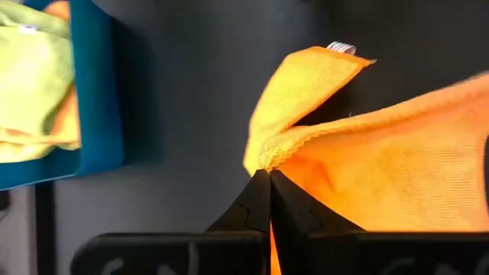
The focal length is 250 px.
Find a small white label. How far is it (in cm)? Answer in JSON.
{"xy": [341, 48], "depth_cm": 23.7}
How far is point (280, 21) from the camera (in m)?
0.28
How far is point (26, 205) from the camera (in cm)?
40.4
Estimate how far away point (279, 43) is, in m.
0.27
